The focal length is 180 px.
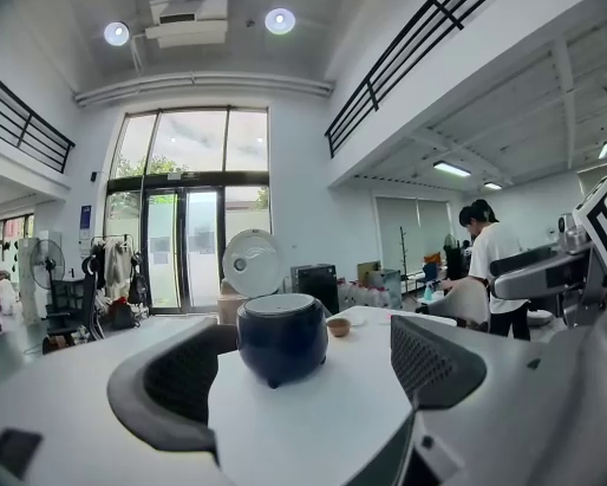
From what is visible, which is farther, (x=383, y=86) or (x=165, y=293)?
(x=165, y=293)

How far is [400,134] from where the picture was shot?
204.7 centimetres

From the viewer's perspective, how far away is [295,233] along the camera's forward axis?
396.3 cm

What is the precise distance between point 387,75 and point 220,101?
406.7 centimetres

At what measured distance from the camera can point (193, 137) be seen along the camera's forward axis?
12.189 ft

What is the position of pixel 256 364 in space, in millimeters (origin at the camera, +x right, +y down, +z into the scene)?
(-136, 352, 462)

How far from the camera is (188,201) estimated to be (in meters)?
3.652

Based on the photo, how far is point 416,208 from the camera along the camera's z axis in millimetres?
5214

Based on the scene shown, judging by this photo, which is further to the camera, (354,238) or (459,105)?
(354,238)

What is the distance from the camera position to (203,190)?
3760 millimetres

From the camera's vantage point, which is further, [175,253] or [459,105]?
[175,253]

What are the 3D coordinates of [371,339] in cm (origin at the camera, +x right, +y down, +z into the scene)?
(29.6, 43.2, 71.6)

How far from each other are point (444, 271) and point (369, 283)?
3.322m

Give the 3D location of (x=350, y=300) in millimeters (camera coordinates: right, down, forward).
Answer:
(931, 1175, 3482)

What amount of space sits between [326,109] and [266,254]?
5.467 meters

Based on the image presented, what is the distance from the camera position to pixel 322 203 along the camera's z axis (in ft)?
13.766

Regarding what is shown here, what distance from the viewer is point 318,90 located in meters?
4.007

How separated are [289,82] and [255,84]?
0.897 metres

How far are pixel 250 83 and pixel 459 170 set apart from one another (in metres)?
5.447

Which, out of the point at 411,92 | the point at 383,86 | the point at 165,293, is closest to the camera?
the point at 411,92

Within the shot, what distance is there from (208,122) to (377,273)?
225.24 inches

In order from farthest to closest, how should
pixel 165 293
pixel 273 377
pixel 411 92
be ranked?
pixel 165 293, pixel 411 92, pixel 273 377

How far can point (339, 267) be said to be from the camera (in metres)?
4.200
